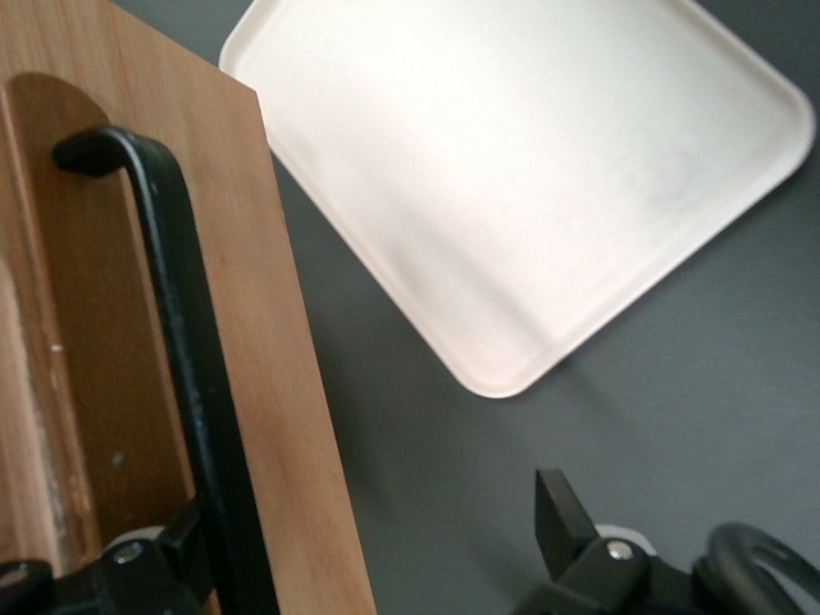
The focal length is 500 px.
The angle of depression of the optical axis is 68°.
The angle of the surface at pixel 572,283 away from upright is 90°.
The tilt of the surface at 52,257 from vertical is 2°.
